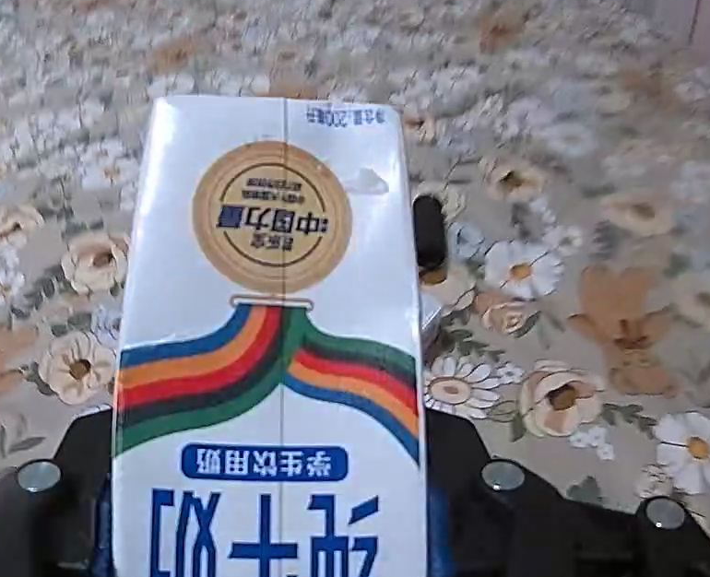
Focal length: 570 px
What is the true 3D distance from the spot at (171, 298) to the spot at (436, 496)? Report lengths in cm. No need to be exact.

Roughly 5 centimetres

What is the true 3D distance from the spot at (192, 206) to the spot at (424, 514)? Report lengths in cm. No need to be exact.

Roughly 6 centimetres

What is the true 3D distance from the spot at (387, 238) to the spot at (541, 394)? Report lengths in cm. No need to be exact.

Roughly 39 centimetres

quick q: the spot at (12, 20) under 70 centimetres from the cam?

No

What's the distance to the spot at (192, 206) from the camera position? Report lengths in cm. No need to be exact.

Roughly 9 centimetres

